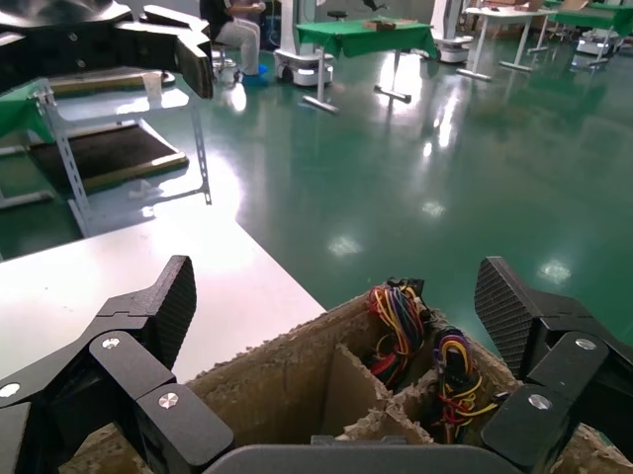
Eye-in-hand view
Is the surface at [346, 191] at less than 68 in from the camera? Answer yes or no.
No

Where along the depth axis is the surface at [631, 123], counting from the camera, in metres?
Close to 3.715 m.

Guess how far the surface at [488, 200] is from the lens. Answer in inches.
98.3 in, roughly.

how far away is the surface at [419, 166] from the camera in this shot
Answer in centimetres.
282.1 cm or so.

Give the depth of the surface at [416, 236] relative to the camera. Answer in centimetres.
Roughly 217.0 cm from the viewpoint.

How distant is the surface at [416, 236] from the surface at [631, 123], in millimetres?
About 2841 mm, straight-line.

